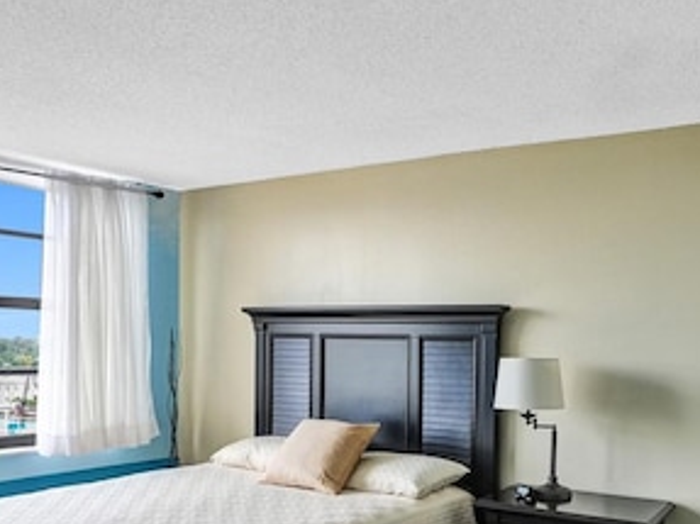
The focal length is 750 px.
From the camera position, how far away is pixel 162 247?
16.5 ft

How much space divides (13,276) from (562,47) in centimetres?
330

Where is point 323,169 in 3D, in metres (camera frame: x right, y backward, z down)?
(-0.13, -4.34, -0.50)

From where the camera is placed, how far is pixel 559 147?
350 centimetres

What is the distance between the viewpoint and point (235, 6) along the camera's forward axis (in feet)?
7.57

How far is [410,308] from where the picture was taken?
3.77 m

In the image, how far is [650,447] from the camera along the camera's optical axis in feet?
10.2

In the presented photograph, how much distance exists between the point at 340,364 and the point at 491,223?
3.70 ft

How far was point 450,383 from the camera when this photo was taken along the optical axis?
3.67 metres

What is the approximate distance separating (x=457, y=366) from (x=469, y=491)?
2.00 feet

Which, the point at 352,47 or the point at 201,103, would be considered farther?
the point at 201,103

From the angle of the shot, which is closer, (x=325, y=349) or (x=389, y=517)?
(x=389, y=517)

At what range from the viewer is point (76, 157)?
4203 millimetres

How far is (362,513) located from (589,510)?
923 mm

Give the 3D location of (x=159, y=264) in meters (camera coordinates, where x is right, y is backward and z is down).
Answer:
(-1.18, -5.01, 0.04)

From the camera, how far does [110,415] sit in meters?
4.46

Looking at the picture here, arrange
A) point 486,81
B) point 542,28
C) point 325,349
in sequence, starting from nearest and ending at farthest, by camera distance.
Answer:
point 542,28 → point 486,81 → point 325,349

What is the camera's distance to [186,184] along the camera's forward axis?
16.0 feet

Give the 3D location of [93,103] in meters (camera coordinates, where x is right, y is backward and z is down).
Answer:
(-1.00, -3.26, -0.61)

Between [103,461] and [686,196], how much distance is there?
357 cm

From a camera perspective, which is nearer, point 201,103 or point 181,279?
point 201,103

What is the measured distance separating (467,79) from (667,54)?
27.4 inches

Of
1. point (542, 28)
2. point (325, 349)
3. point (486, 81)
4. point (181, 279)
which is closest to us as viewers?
point (542, 28)
